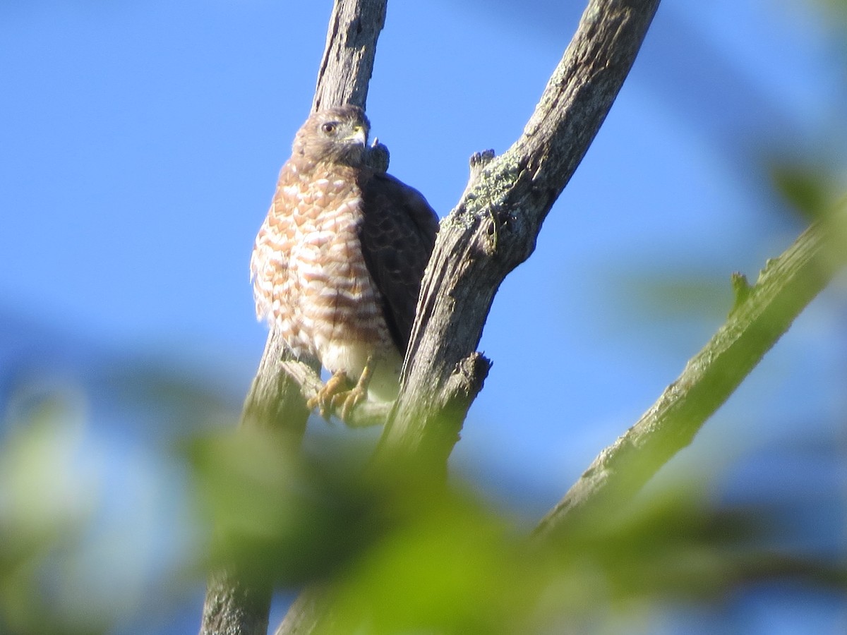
Which has the lower depth value, the perched hawk at pixel [341, 258] or the surface at [17, 450]?
The surface at [17, 450]
How much distance lies between the perched hawk at pixel [341, 258] and the surface at [500, 188], point to point?
Roughly 42.3 centimetres
How much distance separates the camera from the surface at [460, 277]?
Roughly 101.4 centimetres
Estimate depth: the surface at [536, 204].
Roughly 100.8 centimetres
Find the depth of the surface at [500, 188].
Roughly 100.1 centimetres
